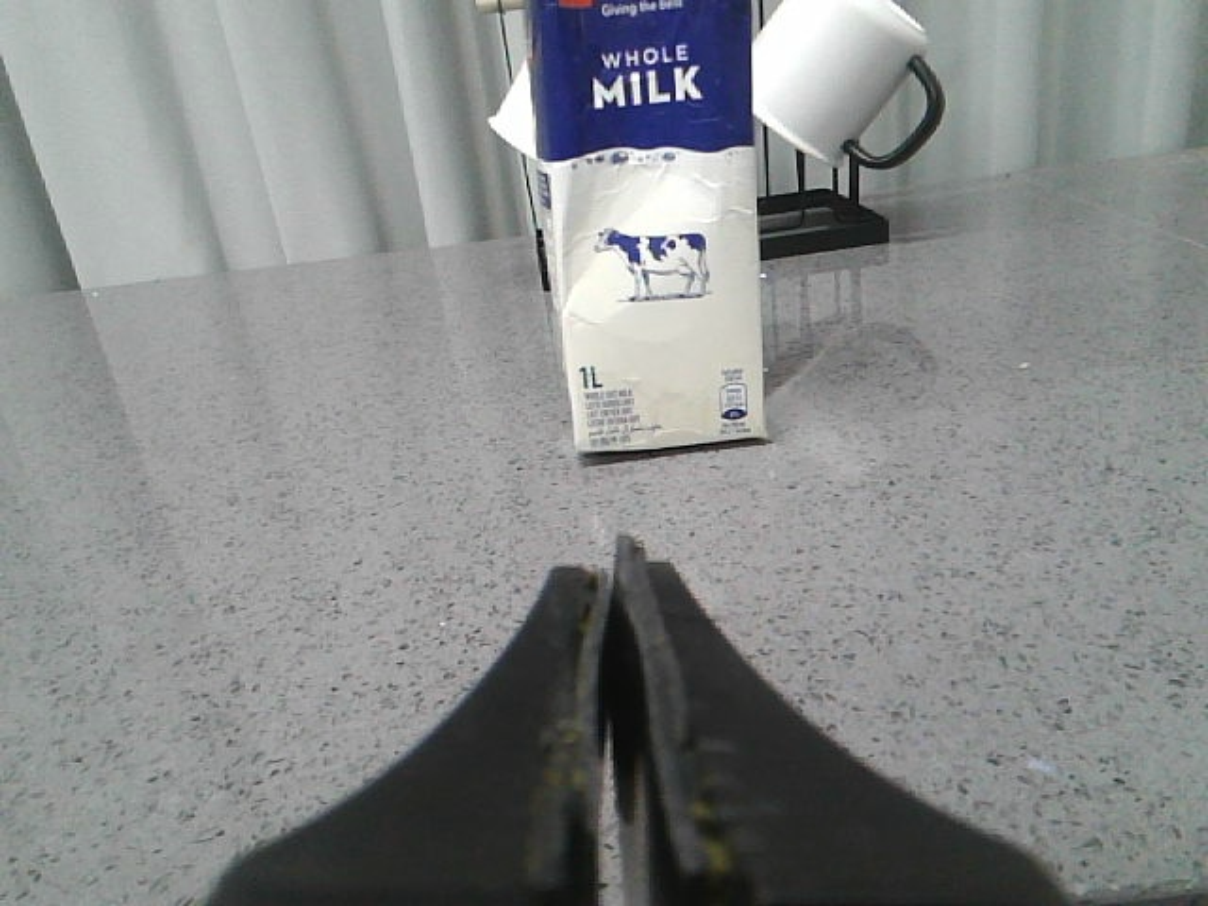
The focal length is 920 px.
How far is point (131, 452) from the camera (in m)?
0.427
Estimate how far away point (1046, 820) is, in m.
0.185
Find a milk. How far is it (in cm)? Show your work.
Position in the image: (652, 227)
Endpoints: (546, 227), (755, 219)
Span in the image = sqrt((755 - 546)^2 + (227 - 219)^2) = 209 px
Physical span: about 7.3 cm
Depth = focal length * physical span / span in the image = 920 * 7.3 / 209 = 32.1 cm
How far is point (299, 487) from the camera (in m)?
0.370
